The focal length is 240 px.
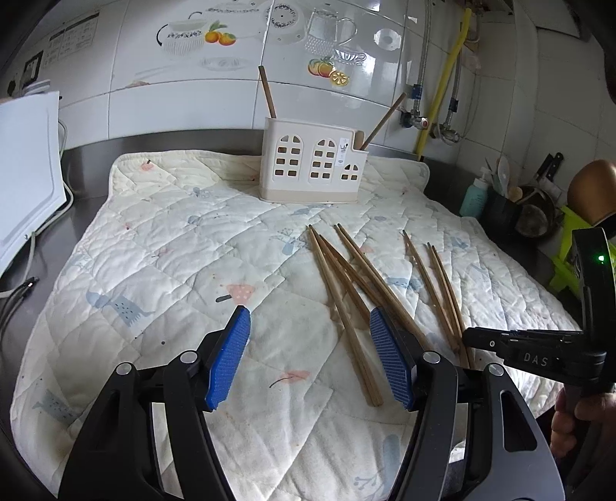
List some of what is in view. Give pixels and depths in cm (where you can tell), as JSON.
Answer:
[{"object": "white board", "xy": [27, 174]}, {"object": "white house-shaped utensil holder", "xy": [312, 170], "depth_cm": 38.9}, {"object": "green rack", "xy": [566, 246]}]

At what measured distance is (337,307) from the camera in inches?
8.36

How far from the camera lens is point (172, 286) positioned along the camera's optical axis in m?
0.196

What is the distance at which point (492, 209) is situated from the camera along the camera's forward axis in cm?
49.5

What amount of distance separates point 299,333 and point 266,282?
6.6 centimetres

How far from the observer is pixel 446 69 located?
0.407m

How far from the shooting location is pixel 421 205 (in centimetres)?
52.9

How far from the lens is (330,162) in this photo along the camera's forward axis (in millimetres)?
392

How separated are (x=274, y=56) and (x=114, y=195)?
0.424m

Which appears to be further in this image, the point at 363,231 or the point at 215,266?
the point at 363,231

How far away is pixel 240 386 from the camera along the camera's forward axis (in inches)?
5.26

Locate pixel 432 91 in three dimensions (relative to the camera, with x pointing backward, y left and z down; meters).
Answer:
(-0.496, -0.343, -0.443)

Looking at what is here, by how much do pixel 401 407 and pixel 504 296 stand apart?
0.855 feet

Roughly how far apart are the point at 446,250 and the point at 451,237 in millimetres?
69

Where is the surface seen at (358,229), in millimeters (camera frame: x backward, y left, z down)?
(-363, -74, -31)

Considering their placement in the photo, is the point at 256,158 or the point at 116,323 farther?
the point at 256,158

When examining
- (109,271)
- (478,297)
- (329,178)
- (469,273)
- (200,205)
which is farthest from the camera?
(329,178)

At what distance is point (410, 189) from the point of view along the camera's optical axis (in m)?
0.608
